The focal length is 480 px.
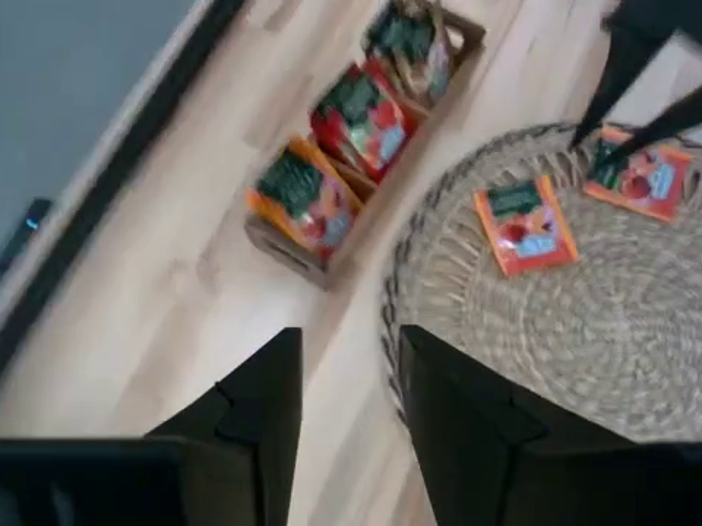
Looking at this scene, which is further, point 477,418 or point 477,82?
point 477,82

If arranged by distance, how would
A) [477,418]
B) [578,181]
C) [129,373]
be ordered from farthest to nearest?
[578,181] > [129,373] > [477,418]

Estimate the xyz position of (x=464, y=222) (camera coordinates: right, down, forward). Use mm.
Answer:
(94, -34, 407)

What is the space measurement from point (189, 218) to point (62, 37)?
54.52 inches

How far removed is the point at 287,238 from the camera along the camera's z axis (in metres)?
0.339

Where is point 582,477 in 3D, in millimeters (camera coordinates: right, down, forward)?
(22, 20, 47)

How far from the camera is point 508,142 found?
431 millimetres

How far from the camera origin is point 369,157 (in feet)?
1.207

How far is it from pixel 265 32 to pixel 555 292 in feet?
1.162

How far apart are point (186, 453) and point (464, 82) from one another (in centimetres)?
43.1

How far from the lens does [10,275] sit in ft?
1.193

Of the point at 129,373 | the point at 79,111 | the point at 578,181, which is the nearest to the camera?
the point at 129,373

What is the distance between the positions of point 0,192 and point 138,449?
5.101ft

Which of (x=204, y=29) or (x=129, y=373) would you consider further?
(x=204, y=29)

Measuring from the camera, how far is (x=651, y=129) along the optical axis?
28.5 centimetres

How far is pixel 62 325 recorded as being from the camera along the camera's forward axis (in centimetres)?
36.7

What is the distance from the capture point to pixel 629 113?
445 mm

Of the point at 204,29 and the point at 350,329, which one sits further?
the point at 204,29

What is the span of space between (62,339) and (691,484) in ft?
1.377

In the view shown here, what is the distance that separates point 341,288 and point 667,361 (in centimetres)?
25.8

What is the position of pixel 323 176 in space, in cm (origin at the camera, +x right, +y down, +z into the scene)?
(-2.2, -6.6, 36.2)

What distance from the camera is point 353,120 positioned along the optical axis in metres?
0.356

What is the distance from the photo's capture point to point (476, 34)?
0.396 meters
